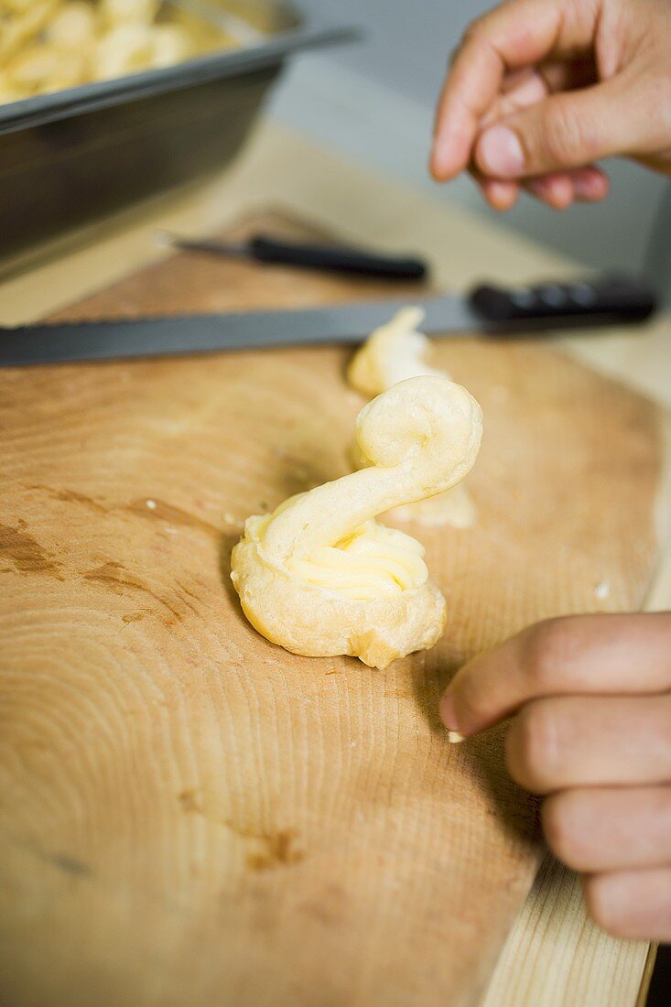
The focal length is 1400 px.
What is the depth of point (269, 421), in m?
0.700
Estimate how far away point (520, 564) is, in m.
0.671
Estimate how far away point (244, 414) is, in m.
0.698
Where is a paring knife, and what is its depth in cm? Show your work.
Location: (306, 254)
Edges: (156, 237), (427, 271)
Size in the image = sqrt((427 - 156)**2 + (271 - 237)**2) = 273 px
True size ~ 16.0 cm
Distance = focal length * true size / size in the image = 1400 * 16.0 / 273 = 82.1 cm
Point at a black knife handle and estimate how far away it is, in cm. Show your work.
Location: (565, 303)
Edges: (472, 308), (656, 299)
Size in the image = sqrt((656 - 472)**2 + (308 - 299)**2) = 184 px
True size ~ 11.0 cm
Distance = focal length * true size / size in the image = 1400 * 11.0 / 184 = 83.7 cm
